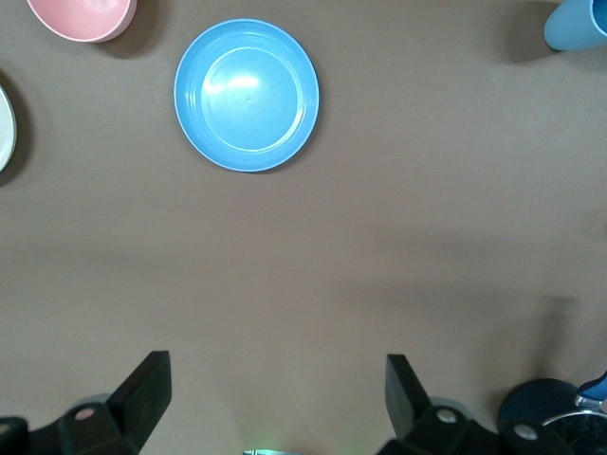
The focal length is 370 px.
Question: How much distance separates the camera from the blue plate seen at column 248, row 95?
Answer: ~516 millimeters

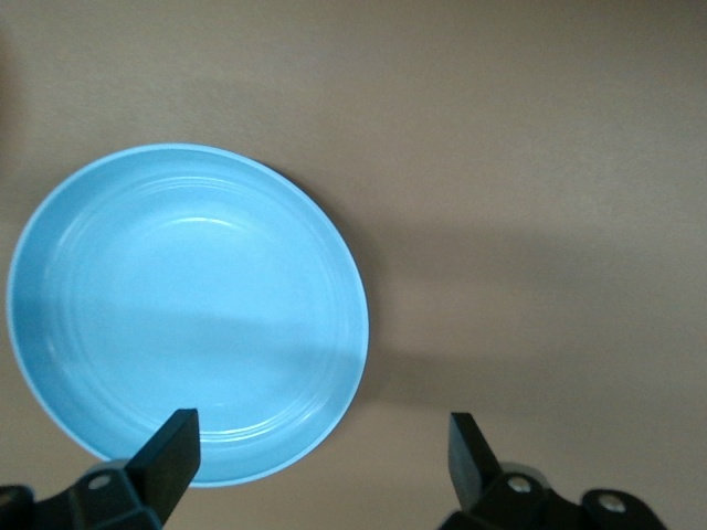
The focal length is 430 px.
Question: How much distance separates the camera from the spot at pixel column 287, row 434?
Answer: ~257 millimeters

